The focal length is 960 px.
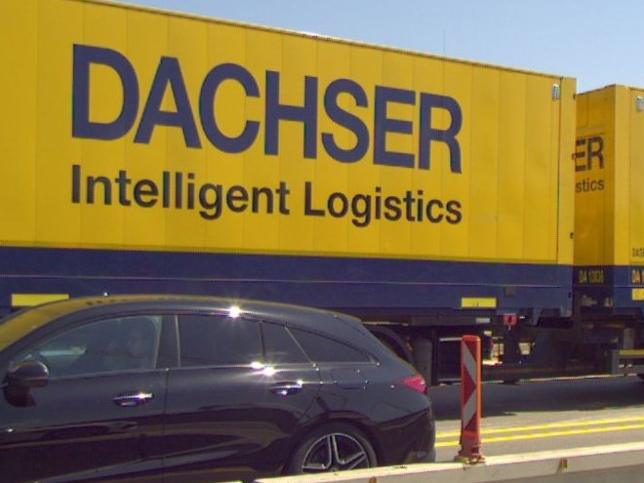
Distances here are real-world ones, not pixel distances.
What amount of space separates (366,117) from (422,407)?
5371 millimetres

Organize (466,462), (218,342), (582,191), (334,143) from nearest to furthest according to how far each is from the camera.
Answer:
(466,462) → (218,342) → (334,143) → (582,191)

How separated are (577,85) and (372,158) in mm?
3066

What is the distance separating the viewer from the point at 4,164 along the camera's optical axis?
8.46 m

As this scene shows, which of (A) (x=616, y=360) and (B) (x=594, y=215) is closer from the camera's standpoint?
(B) (x=594, y=215)

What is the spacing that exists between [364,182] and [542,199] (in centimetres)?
250

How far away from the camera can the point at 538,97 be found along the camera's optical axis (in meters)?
11.5

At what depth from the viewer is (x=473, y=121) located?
11033mm

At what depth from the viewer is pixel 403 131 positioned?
10.5 m

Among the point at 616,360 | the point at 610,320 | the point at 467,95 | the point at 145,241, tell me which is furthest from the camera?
the point at 616,360

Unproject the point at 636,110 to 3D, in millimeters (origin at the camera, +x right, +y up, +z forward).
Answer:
(4040, 1595, 12310)

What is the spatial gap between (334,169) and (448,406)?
195 inches

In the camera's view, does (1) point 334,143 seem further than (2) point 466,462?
Yes

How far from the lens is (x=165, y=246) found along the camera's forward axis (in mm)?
9163

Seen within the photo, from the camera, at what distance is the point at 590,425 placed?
1006cm

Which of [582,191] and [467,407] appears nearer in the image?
[467,407]

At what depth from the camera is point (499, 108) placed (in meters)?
11.2

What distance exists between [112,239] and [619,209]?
683 centimetres

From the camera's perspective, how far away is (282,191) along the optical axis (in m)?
9.75

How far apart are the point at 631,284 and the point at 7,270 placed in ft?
25.6

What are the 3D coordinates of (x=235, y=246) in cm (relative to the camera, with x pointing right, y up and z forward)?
(-85, -5, 954)

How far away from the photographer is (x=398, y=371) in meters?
5.49

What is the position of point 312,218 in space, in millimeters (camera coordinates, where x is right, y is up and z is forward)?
(-83, 221, 9950)
